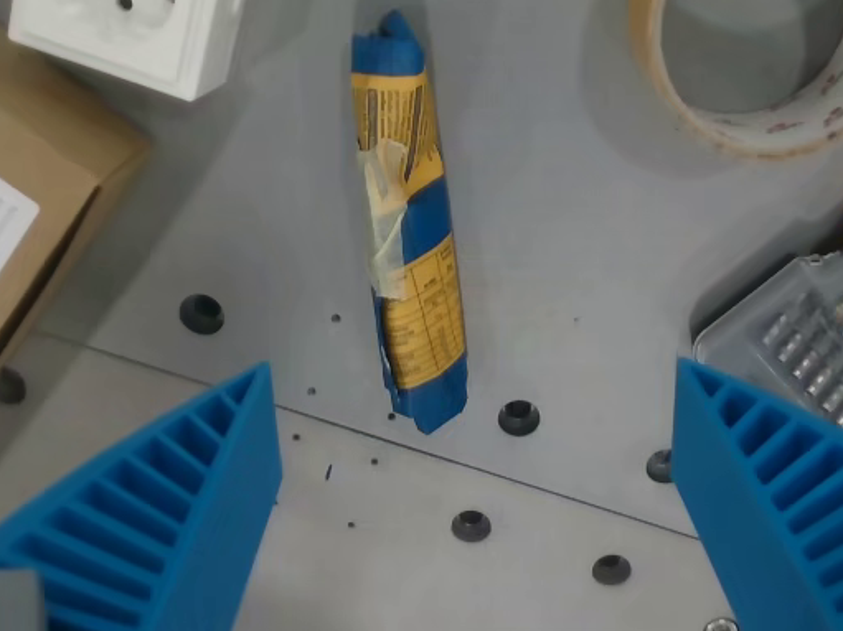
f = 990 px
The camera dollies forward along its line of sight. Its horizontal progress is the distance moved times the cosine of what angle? about 67 degrees
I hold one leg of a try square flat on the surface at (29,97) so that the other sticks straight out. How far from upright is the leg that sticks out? about 89 degrees
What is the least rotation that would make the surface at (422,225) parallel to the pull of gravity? about 37 degrees
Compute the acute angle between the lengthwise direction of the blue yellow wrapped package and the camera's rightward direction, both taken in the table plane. about 84 degrees
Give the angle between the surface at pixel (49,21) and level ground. about 13 degrees
